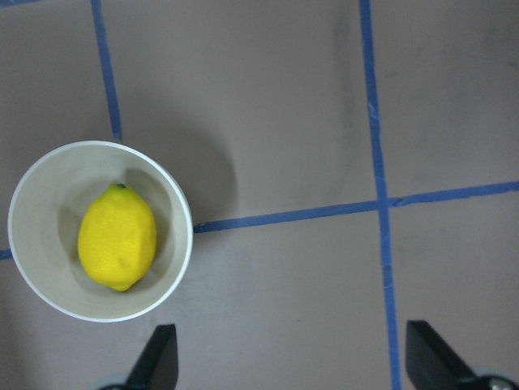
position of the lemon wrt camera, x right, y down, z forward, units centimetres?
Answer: (-12.1, 3.0, 31.8)
